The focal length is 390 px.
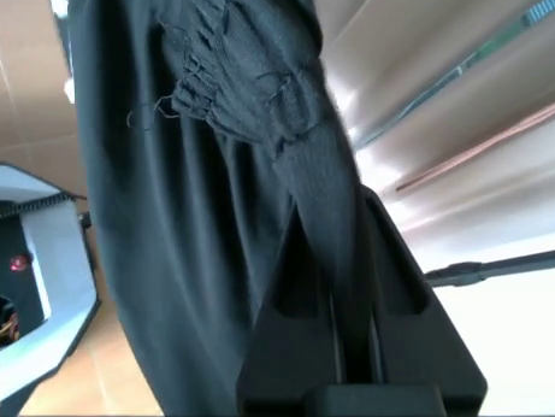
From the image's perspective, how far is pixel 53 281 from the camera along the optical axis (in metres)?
0.838

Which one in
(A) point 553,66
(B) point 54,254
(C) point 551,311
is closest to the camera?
(A) point 553,66

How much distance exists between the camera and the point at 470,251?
0.779 m

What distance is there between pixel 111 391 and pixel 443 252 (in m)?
0.925

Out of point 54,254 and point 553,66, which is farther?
point 54,254

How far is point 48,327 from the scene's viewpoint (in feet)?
2.655

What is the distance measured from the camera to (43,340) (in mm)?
802

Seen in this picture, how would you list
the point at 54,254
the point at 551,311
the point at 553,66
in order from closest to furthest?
1. the point at 553,66
2. the point at 551,311
3. the point at 54,254

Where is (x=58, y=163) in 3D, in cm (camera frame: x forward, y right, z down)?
(112.9, -61.9, -12.8)

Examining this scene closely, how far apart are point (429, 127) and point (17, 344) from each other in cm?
94.7

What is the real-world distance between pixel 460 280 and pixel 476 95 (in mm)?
386

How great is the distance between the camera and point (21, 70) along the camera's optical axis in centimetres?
114.4

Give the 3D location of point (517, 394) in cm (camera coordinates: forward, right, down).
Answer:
(79.7, 52.6, 40.9)

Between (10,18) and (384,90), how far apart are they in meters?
1.100

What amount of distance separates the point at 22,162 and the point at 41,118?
0.451 feet

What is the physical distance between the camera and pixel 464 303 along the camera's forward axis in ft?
2.977

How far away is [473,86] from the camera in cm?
67.5

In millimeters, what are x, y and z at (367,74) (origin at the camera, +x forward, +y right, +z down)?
(1018, 243, -361)

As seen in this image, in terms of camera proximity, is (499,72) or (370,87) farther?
(370,87)

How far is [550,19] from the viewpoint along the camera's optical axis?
1.786 ft

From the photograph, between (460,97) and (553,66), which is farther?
(460,97)

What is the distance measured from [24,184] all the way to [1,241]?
0.125 metres

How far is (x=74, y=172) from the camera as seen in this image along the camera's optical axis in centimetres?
114.4
